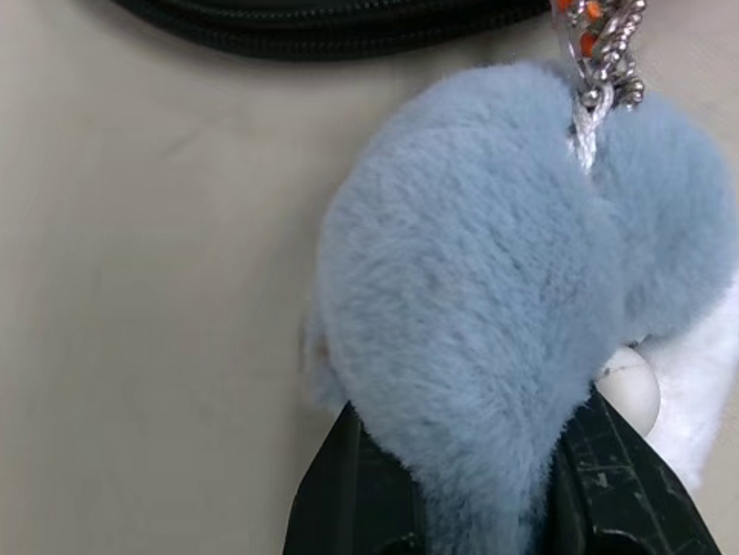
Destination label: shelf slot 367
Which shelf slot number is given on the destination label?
The label gives shelf slot 367.

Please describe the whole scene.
A fuzzy light-blue plush item with a silver chain and a white cord at its top sits between two dark, scuffed gripper fingers. Part of a black item with a zip shows at the top edge, and there is something white at the right. The surface behind them is a plain, pale beige.

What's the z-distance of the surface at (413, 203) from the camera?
~2.7 in

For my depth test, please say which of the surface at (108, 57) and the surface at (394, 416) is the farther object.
The surface at (108, 57)

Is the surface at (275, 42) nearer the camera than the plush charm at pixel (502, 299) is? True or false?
False

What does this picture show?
A fluffy light-blue plush charm is between two dark gripper fingers above a pale surface.

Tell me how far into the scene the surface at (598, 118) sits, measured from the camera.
~3.0 in

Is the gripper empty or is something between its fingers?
Something is between its fingers.

